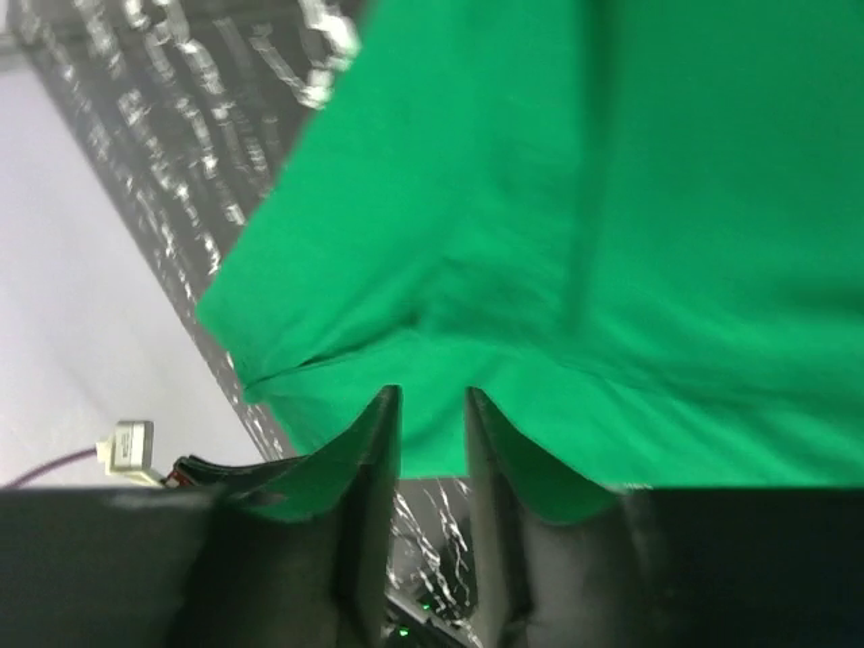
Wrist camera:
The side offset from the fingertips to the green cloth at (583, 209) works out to 5.0 centimetres to the right.
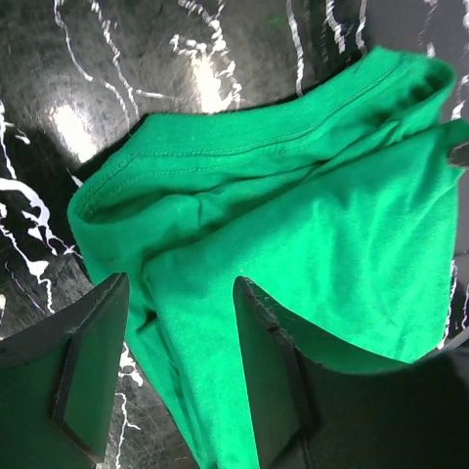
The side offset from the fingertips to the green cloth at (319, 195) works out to 7.0 centimetres to the right.
